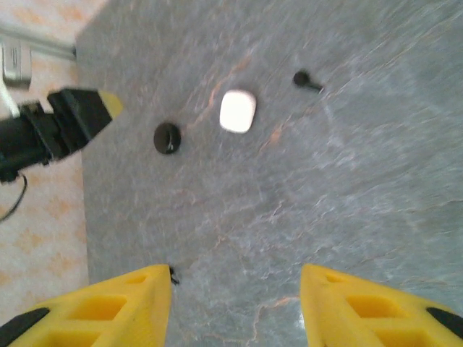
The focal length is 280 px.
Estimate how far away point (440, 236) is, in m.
0.210
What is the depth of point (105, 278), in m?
0.593
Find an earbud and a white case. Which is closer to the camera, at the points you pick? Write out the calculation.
Earbud: pixel (307, 81), depth ≈ 27.3 cm
White case: pixel (238, 110), depth ≈ 31.7 cm
Compare the depths: 27.3 < 31.7
Closer to the camera: earbud
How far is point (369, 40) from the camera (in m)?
0.241
